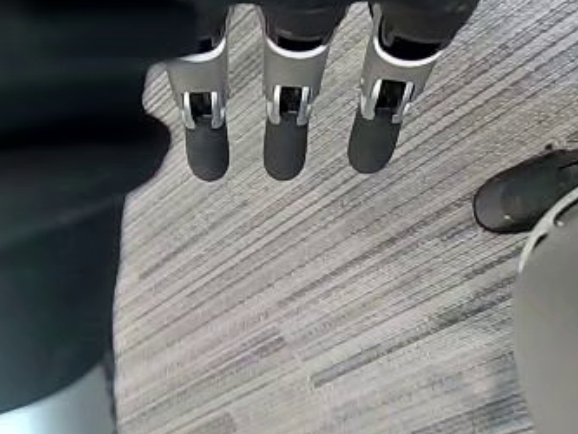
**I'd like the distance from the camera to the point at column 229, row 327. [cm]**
65.2

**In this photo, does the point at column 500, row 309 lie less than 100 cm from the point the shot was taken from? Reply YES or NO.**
YES

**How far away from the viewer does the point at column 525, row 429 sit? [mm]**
564

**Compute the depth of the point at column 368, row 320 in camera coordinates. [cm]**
60.2

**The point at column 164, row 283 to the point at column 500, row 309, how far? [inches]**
15.8

